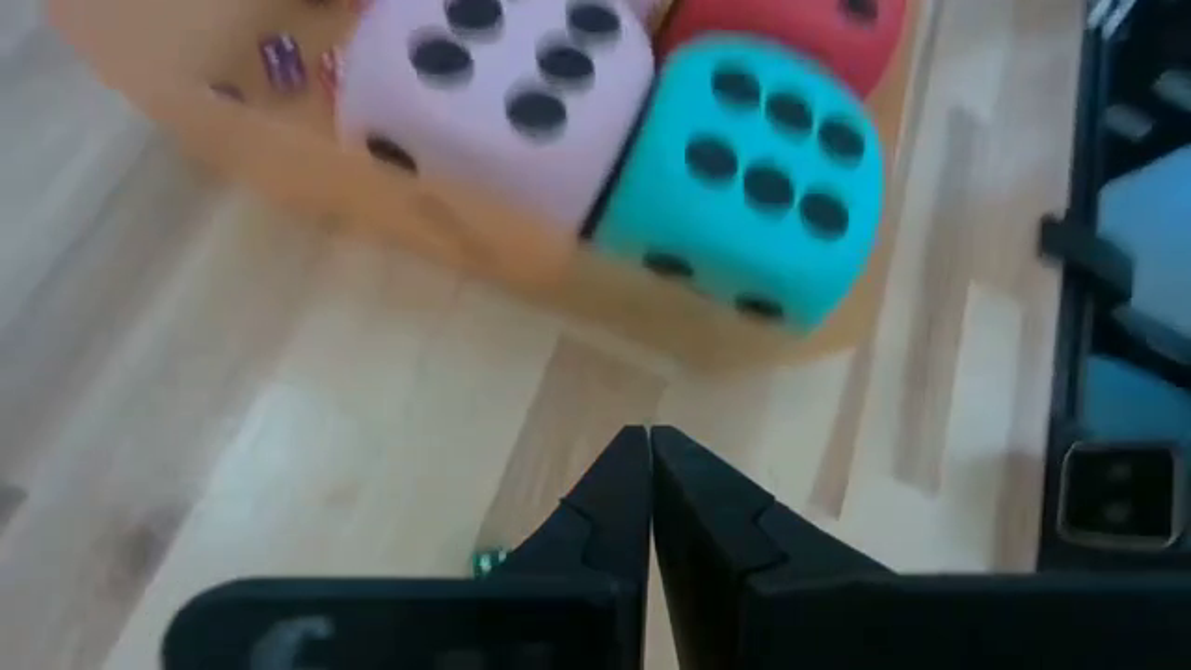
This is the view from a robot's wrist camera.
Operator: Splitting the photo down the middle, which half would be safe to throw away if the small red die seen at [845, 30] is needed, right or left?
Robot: left
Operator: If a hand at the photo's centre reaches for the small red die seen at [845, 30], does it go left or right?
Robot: right
